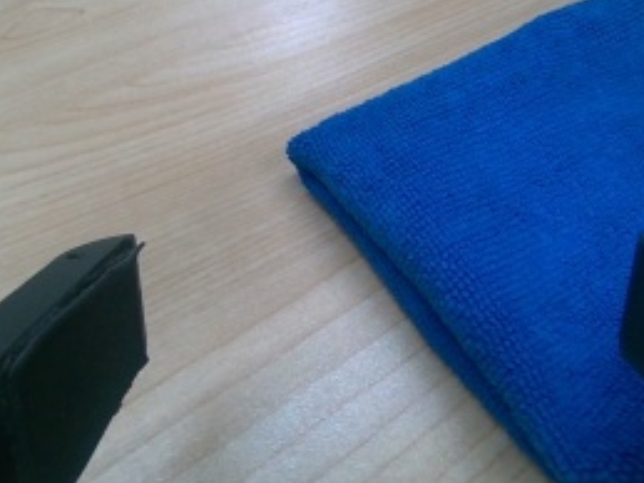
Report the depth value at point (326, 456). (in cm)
12.6
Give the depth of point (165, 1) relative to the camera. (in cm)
21.4
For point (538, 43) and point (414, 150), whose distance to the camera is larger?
point (538, 43)
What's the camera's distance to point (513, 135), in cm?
15.3
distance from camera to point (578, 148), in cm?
15.3
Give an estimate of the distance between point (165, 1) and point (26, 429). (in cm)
19.4
